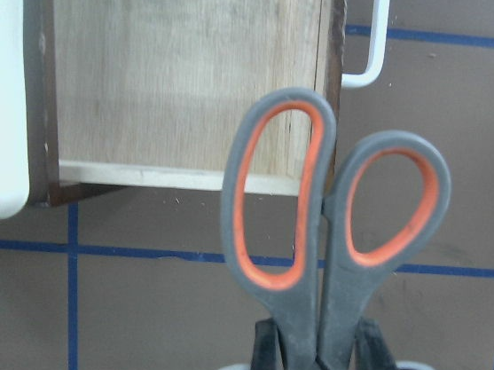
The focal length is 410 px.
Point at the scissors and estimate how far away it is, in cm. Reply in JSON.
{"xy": [316, 342], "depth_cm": 14.5}
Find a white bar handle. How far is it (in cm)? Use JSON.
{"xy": [349, 81], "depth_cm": 27.7}
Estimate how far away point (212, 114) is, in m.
0.30
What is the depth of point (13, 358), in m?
0.45
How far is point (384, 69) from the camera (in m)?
0.43
